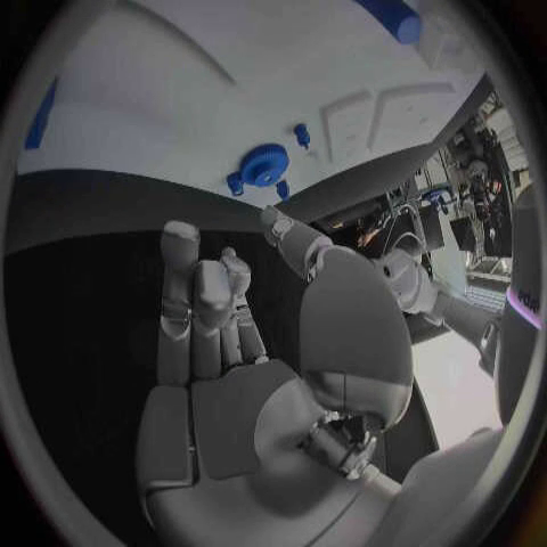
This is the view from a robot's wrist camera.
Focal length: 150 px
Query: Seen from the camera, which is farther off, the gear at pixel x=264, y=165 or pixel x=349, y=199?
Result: pixel x=349, y=199
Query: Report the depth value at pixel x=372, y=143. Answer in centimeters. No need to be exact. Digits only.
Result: 16
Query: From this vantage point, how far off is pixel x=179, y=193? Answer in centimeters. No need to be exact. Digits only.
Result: 17
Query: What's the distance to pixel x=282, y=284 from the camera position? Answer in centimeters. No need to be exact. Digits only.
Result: 144
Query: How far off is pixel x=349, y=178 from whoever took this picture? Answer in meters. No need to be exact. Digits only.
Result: 0.30
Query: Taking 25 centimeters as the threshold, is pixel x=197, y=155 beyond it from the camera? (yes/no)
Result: No.
